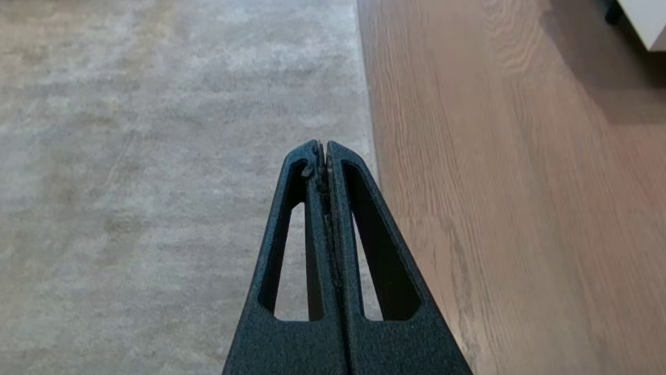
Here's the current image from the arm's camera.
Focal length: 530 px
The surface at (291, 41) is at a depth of 43.9 inches.
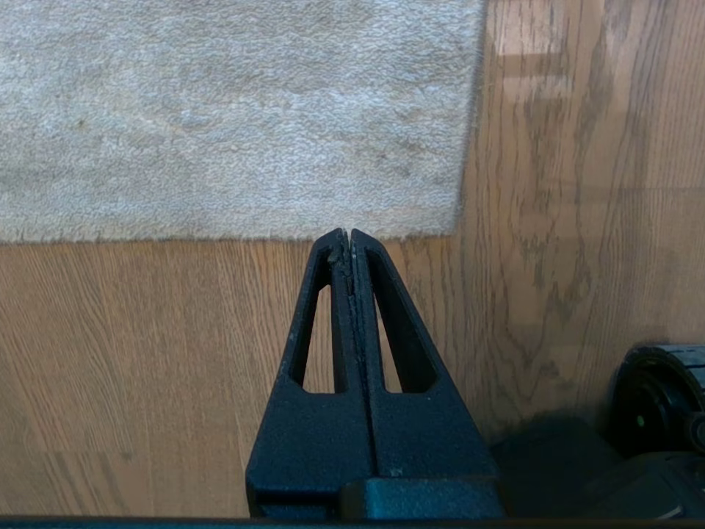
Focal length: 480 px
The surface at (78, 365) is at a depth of 20.4 inches.
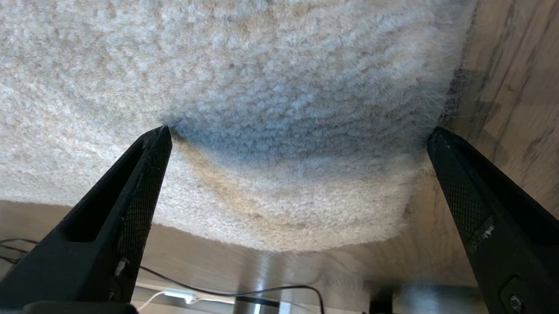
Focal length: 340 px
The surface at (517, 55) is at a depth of 4.1 inches.
